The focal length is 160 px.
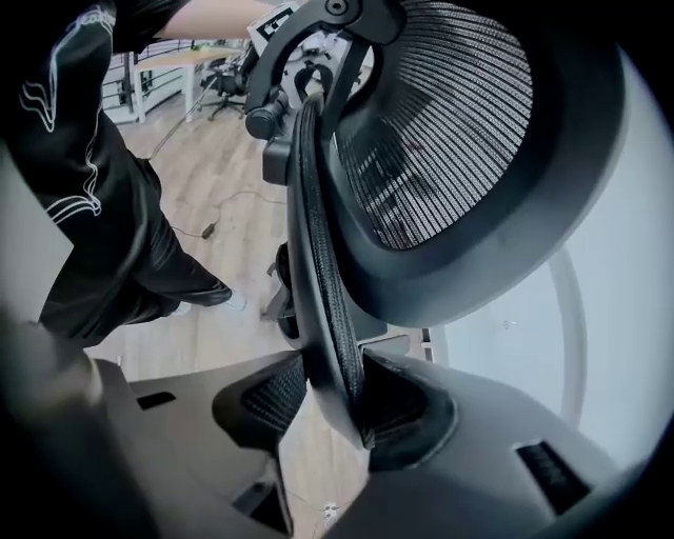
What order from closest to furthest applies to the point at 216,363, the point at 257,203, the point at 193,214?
the point at 216,363 → the point at 193,214 → the point at 257,203

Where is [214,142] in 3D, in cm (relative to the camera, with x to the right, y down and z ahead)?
(-119.0, -124.6, 106.2)

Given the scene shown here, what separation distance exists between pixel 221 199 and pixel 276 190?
459 millimetres

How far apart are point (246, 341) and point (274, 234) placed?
0.76 meters

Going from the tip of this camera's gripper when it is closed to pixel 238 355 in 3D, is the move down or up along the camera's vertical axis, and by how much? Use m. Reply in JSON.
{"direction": "down", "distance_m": 0.440}

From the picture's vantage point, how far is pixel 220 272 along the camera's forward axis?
870 millimetres

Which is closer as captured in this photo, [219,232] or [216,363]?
[216,363]

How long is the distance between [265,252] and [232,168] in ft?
2.80

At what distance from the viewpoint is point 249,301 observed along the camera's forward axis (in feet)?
2.98

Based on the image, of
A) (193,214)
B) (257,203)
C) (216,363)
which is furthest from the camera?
(257,203)

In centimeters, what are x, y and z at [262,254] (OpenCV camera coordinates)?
(-51.3, -11.3, 104.1)

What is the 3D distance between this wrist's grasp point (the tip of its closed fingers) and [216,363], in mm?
1010

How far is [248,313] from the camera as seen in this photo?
2.900 feet

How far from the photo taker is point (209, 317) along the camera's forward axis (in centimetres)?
75.9

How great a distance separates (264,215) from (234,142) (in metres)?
0.98

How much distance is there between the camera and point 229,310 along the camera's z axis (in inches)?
32.79

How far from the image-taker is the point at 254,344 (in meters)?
0.84

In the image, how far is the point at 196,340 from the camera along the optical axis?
68.1 cm

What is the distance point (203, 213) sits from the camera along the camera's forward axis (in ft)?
2.94

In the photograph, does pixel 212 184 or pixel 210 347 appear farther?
pixel 212 184

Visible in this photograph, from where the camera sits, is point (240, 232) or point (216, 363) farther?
point (240, 232)

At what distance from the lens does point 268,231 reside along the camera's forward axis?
1.11 m

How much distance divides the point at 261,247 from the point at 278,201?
452mm

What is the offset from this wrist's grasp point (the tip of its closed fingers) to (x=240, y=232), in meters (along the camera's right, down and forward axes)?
(-0.667, -0.323, 0.896)

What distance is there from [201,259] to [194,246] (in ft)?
0.35

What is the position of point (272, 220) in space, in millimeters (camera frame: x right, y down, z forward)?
(-497, -386, 1148)
